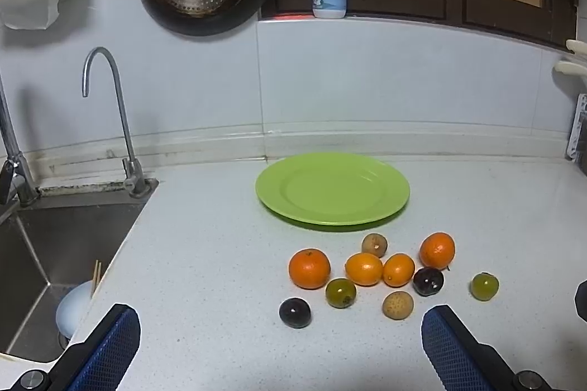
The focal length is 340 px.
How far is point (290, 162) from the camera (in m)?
0.56
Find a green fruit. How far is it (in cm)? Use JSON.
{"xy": [342, 290], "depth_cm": 30.1}
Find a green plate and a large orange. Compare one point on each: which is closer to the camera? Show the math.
Green plate: at (327, 190), depth ≈ 49.9 cm
Large orange: at (308, 268), depth ≈ 32.1 cm
Comparison: 32.1 < 49.9
Closer: large orange
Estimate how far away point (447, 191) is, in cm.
49.6
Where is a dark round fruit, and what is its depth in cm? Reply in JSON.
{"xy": [429, 280], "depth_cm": 30.3}
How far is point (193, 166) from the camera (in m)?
0.61
